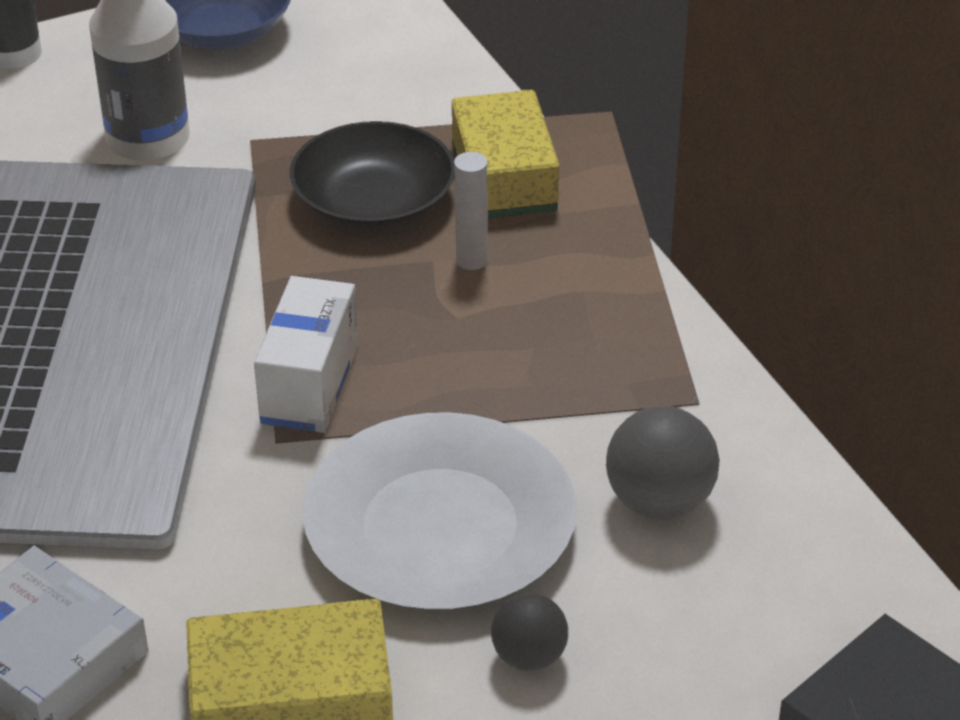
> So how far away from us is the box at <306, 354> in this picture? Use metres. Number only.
1.31
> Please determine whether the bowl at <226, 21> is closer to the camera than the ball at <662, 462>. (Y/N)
N
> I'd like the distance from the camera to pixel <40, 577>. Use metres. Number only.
1.21
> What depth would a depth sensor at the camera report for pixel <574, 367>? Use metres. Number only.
1.38
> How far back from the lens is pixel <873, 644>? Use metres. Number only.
1.18
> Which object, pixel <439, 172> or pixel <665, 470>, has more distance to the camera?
pixel <439, 172>
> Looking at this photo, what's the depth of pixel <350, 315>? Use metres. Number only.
1.36
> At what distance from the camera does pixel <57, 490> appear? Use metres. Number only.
1.28
